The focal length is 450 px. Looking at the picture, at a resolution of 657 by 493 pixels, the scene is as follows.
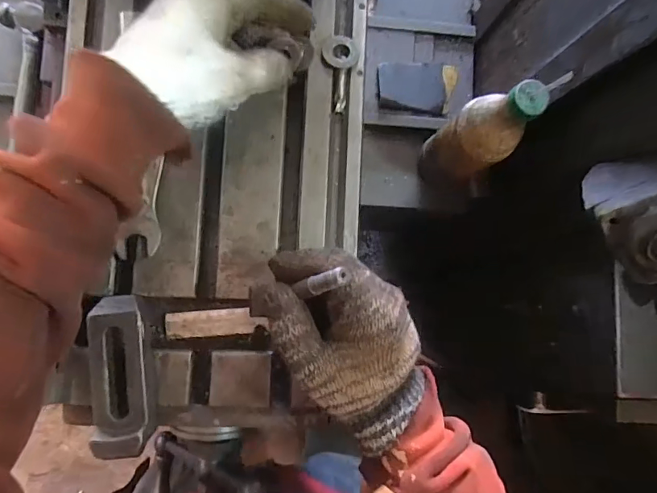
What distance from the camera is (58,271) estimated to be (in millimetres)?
237

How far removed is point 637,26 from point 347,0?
0.222 meters

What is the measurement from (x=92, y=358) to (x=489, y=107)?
1.307 ft

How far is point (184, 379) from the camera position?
1.183 feet

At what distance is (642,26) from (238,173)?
1.019ft

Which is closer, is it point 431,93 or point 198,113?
point 198,113

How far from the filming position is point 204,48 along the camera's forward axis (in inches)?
10.25

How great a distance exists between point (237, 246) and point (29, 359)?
0.532 feet

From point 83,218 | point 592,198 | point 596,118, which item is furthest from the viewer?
point 596,118

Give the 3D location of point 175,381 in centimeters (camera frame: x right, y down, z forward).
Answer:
(-12.2, 10.7, 35.9)

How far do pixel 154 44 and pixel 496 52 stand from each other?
1.377ft

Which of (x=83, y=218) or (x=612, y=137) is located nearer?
(x=83, y=218)

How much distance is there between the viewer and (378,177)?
58.6 cm

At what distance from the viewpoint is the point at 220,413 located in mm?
372

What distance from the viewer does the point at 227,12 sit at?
0.905 feet

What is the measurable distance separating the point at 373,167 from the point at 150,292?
1.084 ft

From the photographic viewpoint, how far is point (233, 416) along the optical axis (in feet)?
1.234

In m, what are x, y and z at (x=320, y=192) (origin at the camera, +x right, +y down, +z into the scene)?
(-0.007, -0.045, 0.381)

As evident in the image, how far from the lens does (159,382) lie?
14.04 inches

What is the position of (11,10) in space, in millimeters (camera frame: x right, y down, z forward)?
(-350, -261, 498)

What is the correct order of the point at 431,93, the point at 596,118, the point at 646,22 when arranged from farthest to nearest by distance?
1. the point at 431,93
2. the point at 596,118
3. the point at 646,22

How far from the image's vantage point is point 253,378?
14.23 inches
